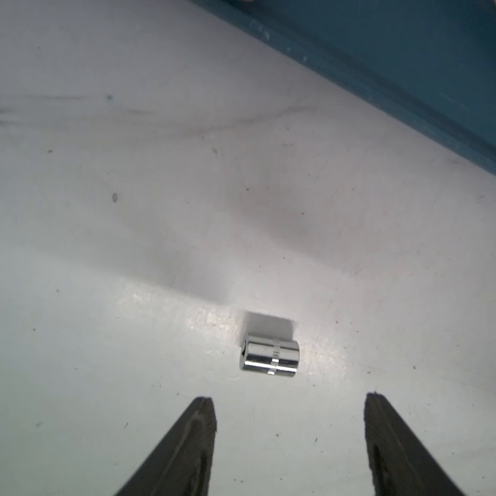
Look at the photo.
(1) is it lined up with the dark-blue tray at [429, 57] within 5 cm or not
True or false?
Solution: false
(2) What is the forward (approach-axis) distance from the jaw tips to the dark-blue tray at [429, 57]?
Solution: 6.2 cm
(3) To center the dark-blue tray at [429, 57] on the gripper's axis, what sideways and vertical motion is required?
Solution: 5.7 cm to the right; 10.1 cm up
